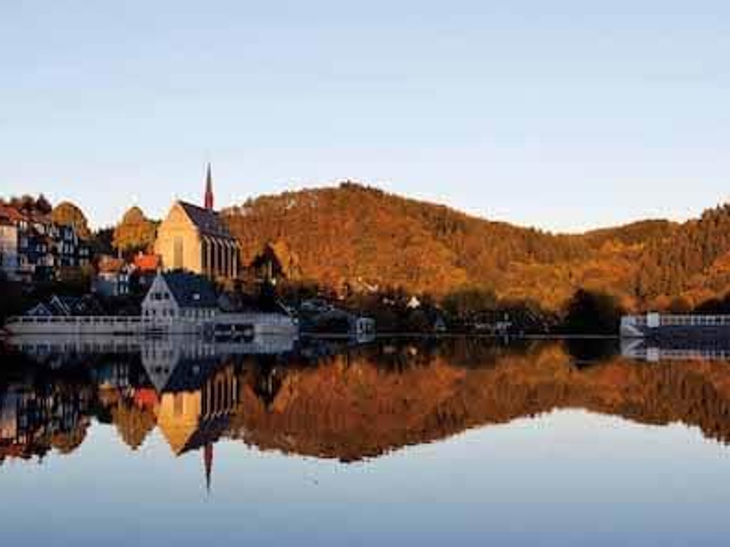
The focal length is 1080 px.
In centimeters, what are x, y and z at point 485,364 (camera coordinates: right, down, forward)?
(590, 451, 5252)

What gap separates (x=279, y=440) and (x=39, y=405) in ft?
32.4

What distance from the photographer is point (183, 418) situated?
26.4 meters

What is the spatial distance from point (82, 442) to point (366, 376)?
2223cm

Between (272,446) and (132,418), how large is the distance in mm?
6833

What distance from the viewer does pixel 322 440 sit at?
71.7ft

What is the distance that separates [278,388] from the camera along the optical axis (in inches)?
1452

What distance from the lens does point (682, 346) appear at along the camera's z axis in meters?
78.1

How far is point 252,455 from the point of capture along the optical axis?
1971 centimetres

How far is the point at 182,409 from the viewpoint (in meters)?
28.9

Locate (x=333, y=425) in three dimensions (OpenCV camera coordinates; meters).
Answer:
(-0.71, 3.52, 24.76)

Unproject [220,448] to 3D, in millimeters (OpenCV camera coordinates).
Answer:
(-2778, 3390, 20866)

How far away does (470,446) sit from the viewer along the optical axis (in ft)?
69.5

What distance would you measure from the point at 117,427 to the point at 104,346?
5450 cm

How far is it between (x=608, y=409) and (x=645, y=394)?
5.19 m

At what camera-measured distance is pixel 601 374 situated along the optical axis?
44271 millimetres

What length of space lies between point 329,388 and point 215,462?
17113 millimetres

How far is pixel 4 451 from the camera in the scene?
19908 millimetres
